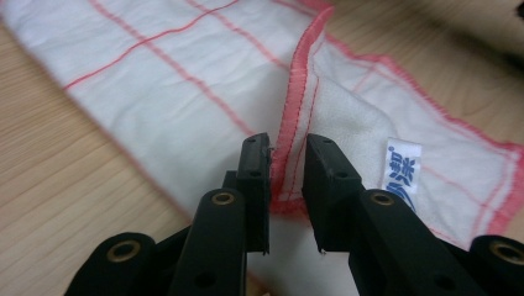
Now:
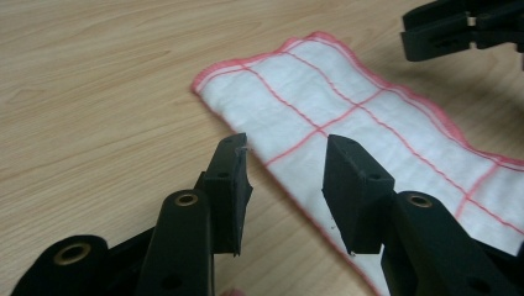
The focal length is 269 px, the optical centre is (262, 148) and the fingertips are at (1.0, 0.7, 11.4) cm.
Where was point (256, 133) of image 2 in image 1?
[52, 52]
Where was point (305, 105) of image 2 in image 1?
[134, 15]
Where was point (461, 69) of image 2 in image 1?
out of view
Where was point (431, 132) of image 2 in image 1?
[296, 32]
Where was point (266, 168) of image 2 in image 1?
[65, 92]
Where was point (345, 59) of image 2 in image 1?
out of view
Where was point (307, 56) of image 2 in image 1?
out of view
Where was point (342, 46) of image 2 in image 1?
out of view
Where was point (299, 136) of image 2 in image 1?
[116, 52]
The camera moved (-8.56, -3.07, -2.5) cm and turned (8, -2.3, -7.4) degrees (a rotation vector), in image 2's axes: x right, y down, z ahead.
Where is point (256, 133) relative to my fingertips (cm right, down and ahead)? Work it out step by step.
In image 1: (52, 52)
Lens distortion: small
Corrected for the turn = (52, 52) rotated by (-8, 2.3, 7.4) degrees = (88, 71)
Shift in x = 88 − 256 = -168 px
Pixels from centre = 88 − 262 = -174 px
Depth = (focal length × move right − pixels from centre × move ahead) ÷ shift = (269 × (-8.56) − (-174) × (-2.5)) ÷ (-168) = (-2302.64 − 435) ÷ (-168) = -2737.64 ÷ (-168) = 16.3 cm
Right of the camera = (x − centre x) × depth ÷ focal length = (256 − 262) × 16.3 ÷ 269 = -0.4 cm
Down from the camera = (y − centre y) × depth ÷ focal length = (133 − 148) × 16.3 ÷ 269 = -0.9 cm
Offset = (right, down, depth) − fingertips = (-0.4, -0.9, 16.3) − (1.0, 0.7, 11.4) = (-1.4, -1.6, 4.9) cm
Would the fingertips close on that exact spot? no
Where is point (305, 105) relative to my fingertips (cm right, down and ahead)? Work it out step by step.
In image 1: (134, 15)
Lens distortion: small
Corrected for the turn = (134, 15) rotated by (-8, 2.3, 7.4) degrees = (168, 47)
Shift in x = 168 − 305 = -137 px
Pixels from centre = 168 − 262 = -94 px
Depth = (focal length × move right − pixels from centre × move ahead) ÷ shift = (269 × (-8.56) − (-94) × (-2.5)) ÷ (-137) = (-2302.64 − 235) ÷ (-137) = -2537.64 ÷ (-137) = 18.5 cm
Right of the camera = (x − centre x) × depth ÷ focal length = (305 − 262) × 18.5 ÷ 269 = 3.0 cm
Down from the camera = (y − centre y) × depth ÷ focal length = (105 − 148) × 18.5 ÷ 269 = -3.0 cm
Offset = (right, down, depth) − fingertips = (3.0, -3.0, 18.5) − (1.0, 0.7, 11.4) = (2.0, -3.7, 7.1) cm
Would the fingertips close on that exact spot? no
